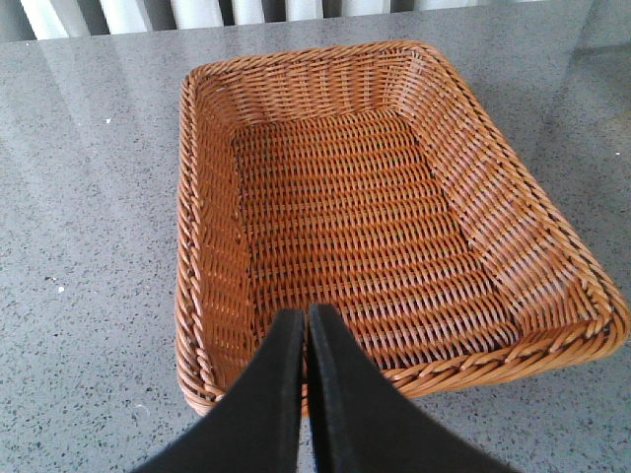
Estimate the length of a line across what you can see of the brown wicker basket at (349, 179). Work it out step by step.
Actual span ≈ 23.8 cm
Edges: (180, 237), (552, 206)
Apparent span = √((552 - 180)² + (237 - 206)²) = 373 px
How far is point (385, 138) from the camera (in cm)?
45.1
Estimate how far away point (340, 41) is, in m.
0.611
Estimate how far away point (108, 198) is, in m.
0.423
